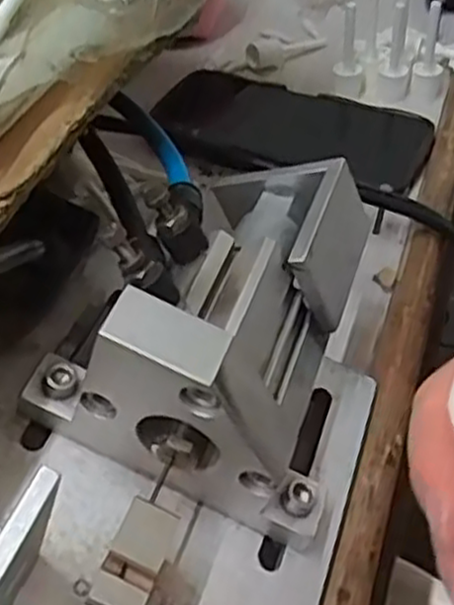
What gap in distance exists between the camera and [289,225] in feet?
0.986

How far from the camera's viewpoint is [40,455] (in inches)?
10.44

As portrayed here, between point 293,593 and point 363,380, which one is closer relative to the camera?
point 293,593

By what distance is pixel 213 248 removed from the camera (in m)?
0.263

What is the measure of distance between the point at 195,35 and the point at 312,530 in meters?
0.411

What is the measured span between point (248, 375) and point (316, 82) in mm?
313

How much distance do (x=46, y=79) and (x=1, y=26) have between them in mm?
50

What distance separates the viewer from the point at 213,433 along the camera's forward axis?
0.237 metres

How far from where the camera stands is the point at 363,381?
1.061 feet

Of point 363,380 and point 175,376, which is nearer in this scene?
point 175,376

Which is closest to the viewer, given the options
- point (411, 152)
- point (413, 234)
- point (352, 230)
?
point (352, 230)

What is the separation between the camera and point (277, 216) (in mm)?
303

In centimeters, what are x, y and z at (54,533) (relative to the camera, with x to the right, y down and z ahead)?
(-5.5, 7.4, 25.2)

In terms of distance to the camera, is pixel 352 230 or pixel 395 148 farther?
pixel 395 148

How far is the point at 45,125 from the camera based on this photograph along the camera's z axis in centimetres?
24.1

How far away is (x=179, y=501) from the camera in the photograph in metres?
0.270

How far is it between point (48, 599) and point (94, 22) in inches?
7.47

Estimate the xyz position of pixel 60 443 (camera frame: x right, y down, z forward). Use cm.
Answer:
(-5.7, 4.8, 27.0)

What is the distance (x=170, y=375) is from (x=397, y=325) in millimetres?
161

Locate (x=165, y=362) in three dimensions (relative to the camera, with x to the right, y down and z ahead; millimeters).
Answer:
(-17, 17, 220)

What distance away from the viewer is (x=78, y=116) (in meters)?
0.248

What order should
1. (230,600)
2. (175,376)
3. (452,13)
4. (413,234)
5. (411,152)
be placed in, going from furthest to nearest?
(452,13)
(411,152)
(413,234)
(230,600)
(175,376)
